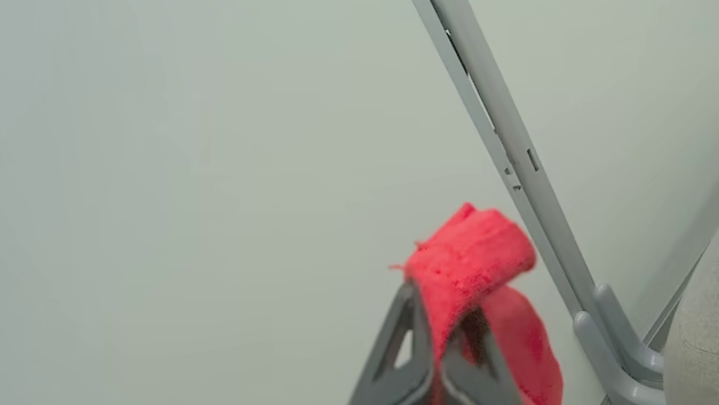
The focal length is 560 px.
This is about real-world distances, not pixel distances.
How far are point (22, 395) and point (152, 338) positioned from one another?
108 mm

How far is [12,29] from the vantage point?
47.8cm

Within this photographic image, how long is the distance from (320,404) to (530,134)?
489 mm

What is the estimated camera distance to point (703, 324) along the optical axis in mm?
536

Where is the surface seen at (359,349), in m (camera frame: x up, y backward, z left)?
(-0.168, -0.628, -0.002)

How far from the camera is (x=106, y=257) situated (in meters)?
0.50

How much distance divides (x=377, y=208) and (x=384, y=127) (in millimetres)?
98

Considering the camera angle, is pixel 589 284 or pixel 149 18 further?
pixel 589 284

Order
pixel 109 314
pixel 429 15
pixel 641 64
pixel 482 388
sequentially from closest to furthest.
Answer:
pixel 482 388 < pixel 109 314 < pixel 429 15 < pixel 641 64

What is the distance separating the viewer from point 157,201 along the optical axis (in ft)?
1.74

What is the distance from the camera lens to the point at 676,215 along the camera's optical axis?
997 mm

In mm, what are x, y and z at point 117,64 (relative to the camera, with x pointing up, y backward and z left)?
(119, -521, 209)

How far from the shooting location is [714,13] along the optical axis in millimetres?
1108

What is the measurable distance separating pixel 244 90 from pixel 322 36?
0.392 feet

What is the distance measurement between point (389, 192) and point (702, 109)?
0.78 metres

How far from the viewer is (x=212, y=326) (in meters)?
0.54

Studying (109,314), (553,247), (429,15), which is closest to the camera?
(109,314)

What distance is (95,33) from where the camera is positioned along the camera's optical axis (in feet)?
1.69

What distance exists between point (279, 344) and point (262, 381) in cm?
4.1

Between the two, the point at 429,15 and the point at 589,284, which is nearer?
the point at 429,15

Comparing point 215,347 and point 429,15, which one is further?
point 429,15

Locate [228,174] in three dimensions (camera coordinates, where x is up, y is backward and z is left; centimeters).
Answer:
(2.7, -56.8, 12.6)

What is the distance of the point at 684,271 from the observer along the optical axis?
1.00 metres
